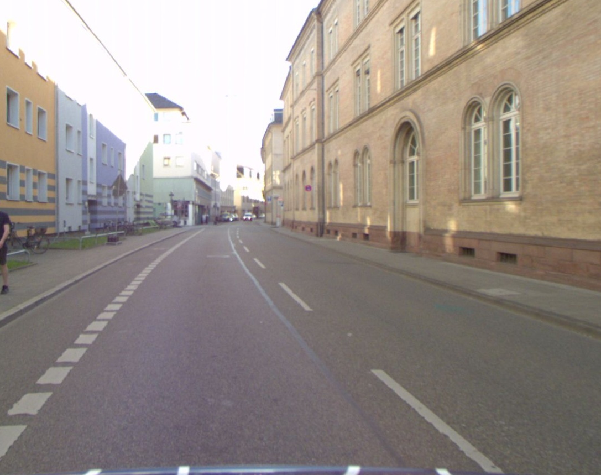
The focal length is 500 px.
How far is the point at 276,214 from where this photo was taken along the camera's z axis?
66.0 m

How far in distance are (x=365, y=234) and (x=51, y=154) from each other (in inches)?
585

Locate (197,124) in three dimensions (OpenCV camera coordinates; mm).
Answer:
(-15504, -16543, 71216)

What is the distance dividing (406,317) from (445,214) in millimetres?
8462

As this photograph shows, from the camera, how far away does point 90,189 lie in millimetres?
27325

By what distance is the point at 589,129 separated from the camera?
1081 cm

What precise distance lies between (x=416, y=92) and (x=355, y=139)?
732 centimetres

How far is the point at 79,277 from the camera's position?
11543mm

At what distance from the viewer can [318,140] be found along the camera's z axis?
31.8 m

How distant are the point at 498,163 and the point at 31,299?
1149 cm

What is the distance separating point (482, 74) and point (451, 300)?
6.55m

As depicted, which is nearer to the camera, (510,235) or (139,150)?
(510,235)

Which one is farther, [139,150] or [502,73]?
[139,150]

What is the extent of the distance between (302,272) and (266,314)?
6.13 metres

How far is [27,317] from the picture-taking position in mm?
7442

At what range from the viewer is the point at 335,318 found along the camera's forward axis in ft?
26.8

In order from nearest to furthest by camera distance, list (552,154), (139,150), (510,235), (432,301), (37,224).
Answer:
1. (432,301)
2. (552,154)
3. (510,235)
4. (37,224)
5. (139,150)

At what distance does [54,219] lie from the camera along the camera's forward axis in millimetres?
21571

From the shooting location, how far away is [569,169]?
11.4m

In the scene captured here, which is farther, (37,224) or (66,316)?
(37,224)

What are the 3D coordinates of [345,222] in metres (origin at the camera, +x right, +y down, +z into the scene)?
(1.99, -0.86, 27.57)

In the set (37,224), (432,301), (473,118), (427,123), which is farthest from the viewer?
(37,224)

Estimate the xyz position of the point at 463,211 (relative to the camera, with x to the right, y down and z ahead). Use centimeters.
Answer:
(424, -77, 1551)
